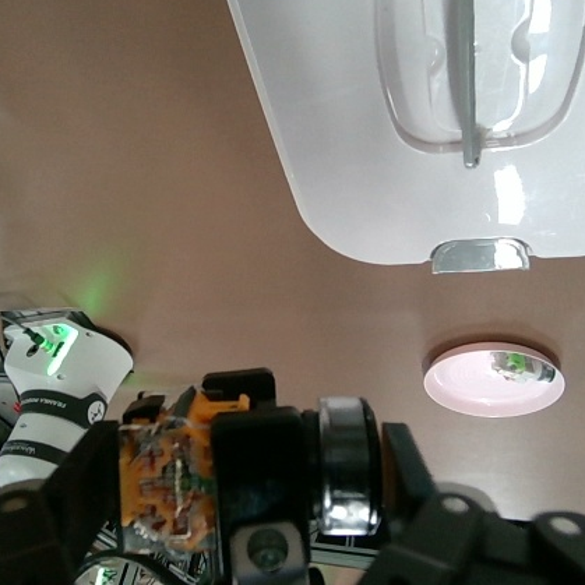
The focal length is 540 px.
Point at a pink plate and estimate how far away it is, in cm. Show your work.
Pixel: (482, 379)
Edge pixels: (425, 379), (563, 379)
Span in pixels = 563 - 425 = 138 px
Actual span ≈ 17.8 cm
Depth = focal length · actual span / span in pixels = 540 · 17.8 / 138 = 69.7 cm
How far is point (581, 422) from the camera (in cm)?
81.9
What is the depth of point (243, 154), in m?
0.535
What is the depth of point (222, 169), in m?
0.554
